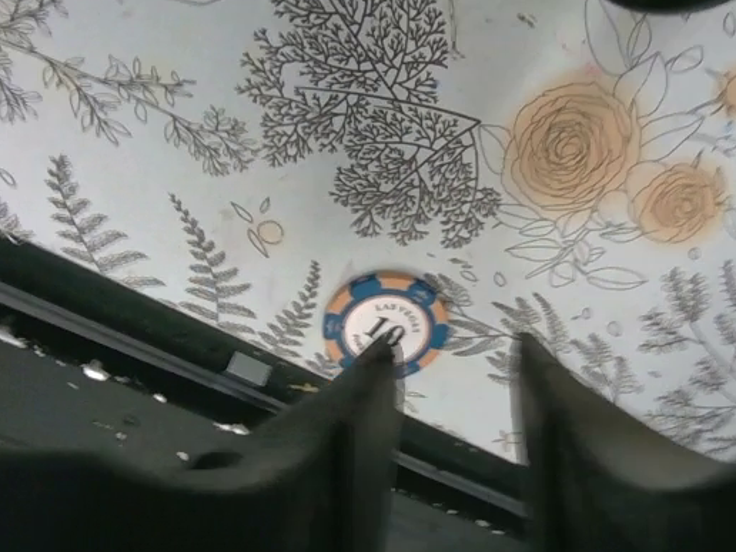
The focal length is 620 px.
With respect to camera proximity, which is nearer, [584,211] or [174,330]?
[584,211]

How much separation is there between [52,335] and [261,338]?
0.208ft

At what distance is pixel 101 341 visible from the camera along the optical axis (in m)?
0.210

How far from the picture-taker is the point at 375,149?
172 mm

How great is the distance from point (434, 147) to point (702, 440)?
16.7 centimetres

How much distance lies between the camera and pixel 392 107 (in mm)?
167

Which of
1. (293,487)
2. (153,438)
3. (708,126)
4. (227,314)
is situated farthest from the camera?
(153,438)

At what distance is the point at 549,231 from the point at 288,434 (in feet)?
0.404

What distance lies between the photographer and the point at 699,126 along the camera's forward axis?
16.9cm

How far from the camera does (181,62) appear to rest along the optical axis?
0.529ft

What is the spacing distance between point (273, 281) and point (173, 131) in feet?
0.167

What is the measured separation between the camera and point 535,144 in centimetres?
17.2

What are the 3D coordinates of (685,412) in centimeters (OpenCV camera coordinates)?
(12.4, 5.4, 22.6)

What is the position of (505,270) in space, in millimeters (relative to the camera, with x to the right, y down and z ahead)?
(44, -2, 192)

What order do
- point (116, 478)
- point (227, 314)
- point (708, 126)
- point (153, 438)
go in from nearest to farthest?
point (116, 478), point (708, 126), point (227, 314), point (153, 438)

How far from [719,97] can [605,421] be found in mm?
125

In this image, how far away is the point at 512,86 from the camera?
0.164 m

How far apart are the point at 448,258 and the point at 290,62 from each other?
73mm

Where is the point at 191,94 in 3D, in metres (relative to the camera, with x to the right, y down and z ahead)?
(-0.044, -0.046, 0.165)

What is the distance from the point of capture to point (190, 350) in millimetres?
211

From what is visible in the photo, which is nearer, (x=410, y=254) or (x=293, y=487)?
(x=293, y=487)

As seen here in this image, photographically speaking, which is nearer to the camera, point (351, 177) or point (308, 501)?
point (308, 501)

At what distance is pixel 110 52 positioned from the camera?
16.0 cm
